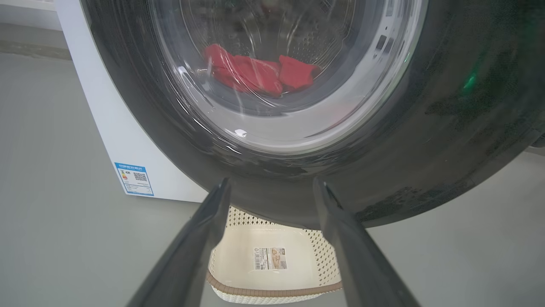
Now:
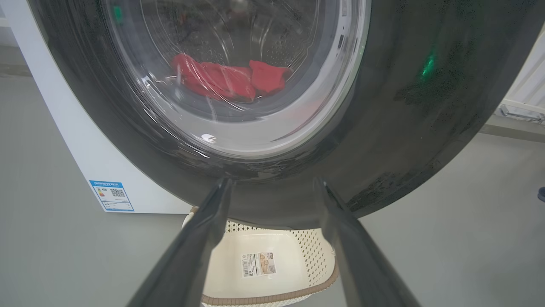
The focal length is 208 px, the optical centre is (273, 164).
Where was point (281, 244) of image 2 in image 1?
[294, 242]
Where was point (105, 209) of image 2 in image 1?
[126, 192]
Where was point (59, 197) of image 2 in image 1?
[83, 177]
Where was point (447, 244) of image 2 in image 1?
[462, 258]
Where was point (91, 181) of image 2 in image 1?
[116, 163]
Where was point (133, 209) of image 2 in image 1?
[153, 194]
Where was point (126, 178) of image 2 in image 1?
[151, 164]
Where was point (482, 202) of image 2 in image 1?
[501, 218]
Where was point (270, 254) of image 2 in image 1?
[282, 250]
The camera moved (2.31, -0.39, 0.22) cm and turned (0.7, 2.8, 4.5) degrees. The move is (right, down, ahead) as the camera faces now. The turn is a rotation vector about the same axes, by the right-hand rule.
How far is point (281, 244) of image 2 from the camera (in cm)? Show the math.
Match in image 1: (294, 242)
Lens distortion: small
Corrected for the turn = (294, 242) rotated by (-0.7, -2.8, -4.5) degrees = (290, 243)
Shift in x = 290 - 281 = 9 px, too small to triangulate
Estimated depth ≈ 57.2 cm
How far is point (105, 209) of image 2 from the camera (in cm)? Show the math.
Match in image 1: (126, 192)
Lens distortion: small
Corrected for the turn = (126, 192) rotated by (-0.7, -2.8, -4.5) degrees = (113, 208)
Shift in x = 113 - 105 = 8 px, too small to triangulate
Estimated depth ≈ 53.2 cm
